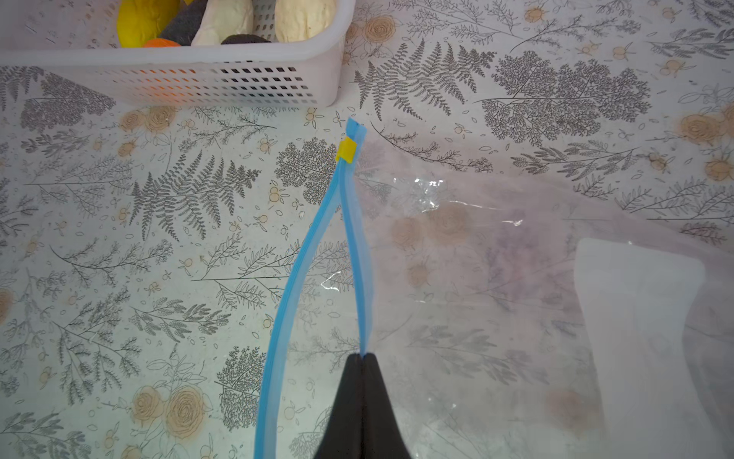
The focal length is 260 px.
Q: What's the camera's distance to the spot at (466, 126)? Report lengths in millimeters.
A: 265 millimeters.
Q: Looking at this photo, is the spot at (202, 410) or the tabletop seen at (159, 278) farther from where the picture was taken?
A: The tabletop seen at (159, 278).
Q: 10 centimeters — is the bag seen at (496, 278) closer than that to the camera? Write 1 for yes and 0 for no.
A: 0
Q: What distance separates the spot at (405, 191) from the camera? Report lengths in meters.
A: 0.256 meters.
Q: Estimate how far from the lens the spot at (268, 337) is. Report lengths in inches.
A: 9.3 inches.
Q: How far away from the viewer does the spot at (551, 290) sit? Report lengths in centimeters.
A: 21.7 centimeters.
